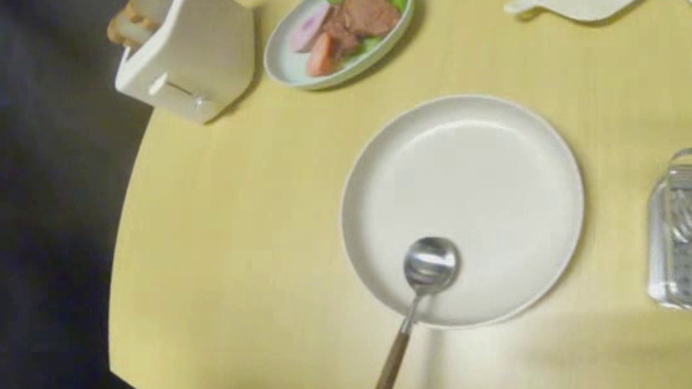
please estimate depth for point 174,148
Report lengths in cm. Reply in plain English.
Looking through the camera, point 174,148 is about 64.3 cm away.
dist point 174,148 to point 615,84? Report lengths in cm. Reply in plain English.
distance from point 174,148 to point 615,84 is roughly 61.5 cm
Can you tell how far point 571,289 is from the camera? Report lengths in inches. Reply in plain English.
In this image, the depth of point 571,289 is roughly 10.7 in.
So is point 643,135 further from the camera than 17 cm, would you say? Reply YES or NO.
YES.
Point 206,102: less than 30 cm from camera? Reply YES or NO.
NO.
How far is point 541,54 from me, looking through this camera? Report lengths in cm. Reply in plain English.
The distance between the lens and point 541,54 is 36.1 cm.
